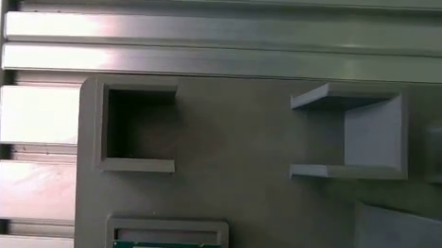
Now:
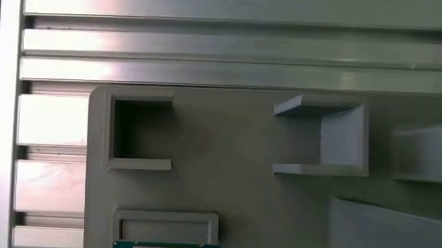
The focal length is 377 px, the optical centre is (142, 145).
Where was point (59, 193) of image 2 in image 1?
[46, 198]
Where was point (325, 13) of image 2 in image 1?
out of view
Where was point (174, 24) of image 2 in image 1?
[176, 7]
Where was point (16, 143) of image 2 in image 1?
out of view
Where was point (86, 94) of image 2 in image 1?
[77, 86]
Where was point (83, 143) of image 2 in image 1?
[74, 141]
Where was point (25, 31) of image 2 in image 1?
[7, 14]
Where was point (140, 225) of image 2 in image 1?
[139, 234]
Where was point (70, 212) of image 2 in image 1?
[58, 220]
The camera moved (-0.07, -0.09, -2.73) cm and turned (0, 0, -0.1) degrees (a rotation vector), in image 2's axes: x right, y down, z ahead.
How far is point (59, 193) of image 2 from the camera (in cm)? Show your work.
In image 1: (46, 198)
Lens distortion: small
With the camera's turn undone = (46, 198) rotated by (0, 0, 0.1) degrees = (46, 198)
Shift in x = 46 − 59 = -13 px
Pixels from centre = 46 − 142 = -96 px
Depth = (focal length × move right − pixels from centre × move ahead) / shift = (377 × (-0.07) − (-96) × (-2.73)) / (-13) = (-26.39 − 262.08) / (-13) = -288.47 / (-13) = 22.2 cm
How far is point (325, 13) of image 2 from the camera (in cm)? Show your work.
In image 1: out of view, so can't triangulate
Estimated depth ≈ 22.4 cm
